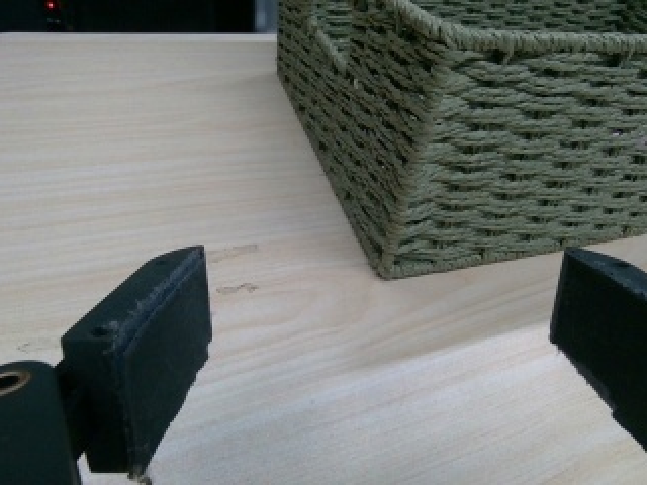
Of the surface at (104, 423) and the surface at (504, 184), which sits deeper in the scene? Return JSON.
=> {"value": "surface at (504, 184)"}
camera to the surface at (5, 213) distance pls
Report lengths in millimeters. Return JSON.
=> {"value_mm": 242}
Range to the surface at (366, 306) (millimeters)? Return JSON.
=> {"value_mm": 219}
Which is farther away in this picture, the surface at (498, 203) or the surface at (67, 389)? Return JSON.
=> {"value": "surface at (498, 203)"}
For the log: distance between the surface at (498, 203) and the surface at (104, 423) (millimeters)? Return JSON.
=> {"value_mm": 197}
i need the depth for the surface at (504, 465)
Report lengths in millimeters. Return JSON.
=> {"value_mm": 168}
